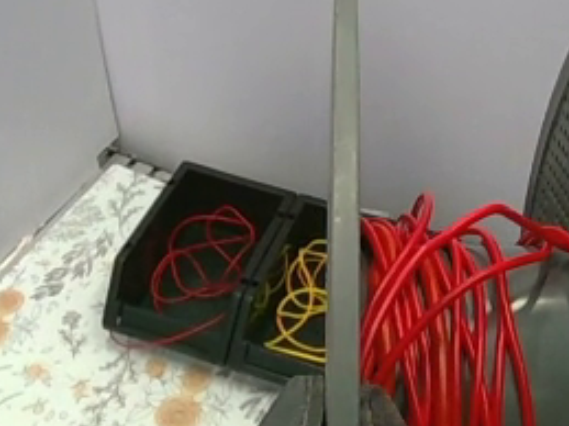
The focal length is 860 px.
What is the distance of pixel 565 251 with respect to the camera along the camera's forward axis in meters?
0.164

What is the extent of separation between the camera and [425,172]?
84.4cm

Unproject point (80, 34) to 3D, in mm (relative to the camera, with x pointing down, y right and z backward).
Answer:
(-176, -201, -894)

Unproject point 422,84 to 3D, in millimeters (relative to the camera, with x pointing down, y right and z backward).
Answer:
(-114, 126, -782)

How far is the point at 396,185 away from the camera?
2.858 feet

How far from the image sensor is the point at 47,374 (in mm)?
779

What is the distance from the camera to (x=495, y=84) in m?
0.747

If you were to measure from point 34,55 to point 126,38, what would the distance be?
110 mm

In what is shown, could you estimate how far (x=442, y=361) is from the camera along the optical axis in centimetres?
14.8

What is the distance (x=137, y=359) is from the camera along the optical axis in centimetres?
79.3

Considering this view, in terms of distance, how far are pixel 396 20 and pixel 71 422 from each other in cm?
44.5

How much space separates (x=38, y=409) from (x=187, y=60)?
37.3cm

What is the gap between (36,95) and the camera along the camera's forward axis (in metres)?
0.860

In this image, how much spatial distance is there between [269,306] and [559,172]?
0.605m

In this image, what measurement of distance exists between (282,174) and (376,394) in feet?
2.651

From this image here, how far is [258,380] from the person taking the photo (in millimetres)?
779

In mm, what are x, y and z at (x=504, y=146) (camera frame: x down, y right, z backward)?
(-60, 201, -782)
